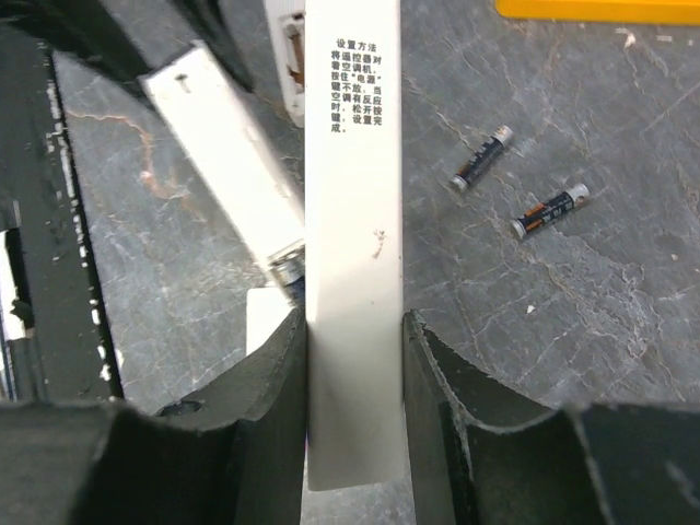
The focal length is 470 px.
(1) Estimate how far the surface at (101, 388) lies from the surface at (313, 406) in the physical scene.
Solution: Roughly 196 millimeters in a straight line.
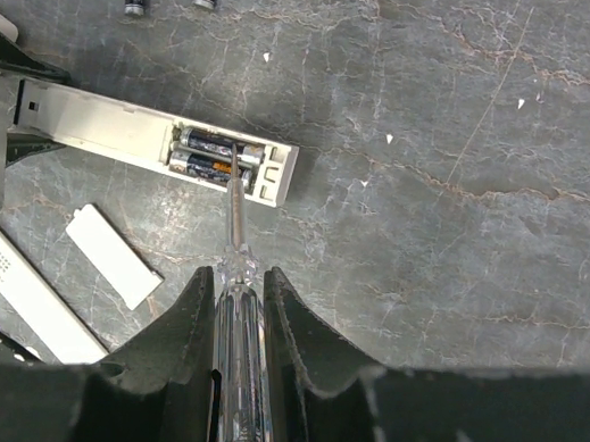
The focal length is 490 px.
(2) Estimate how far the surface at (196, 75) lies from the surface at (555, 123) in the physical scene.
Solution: Roughly 169 millimeters in a straight line.
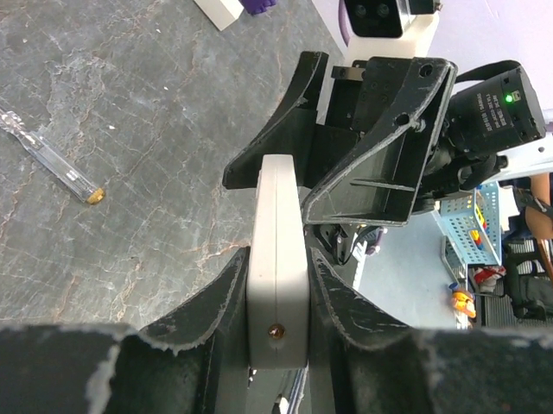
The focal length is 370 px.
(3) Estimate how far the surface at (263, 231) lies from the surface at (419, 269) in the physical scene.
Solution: Roughly 642 millimeters in a straight line.
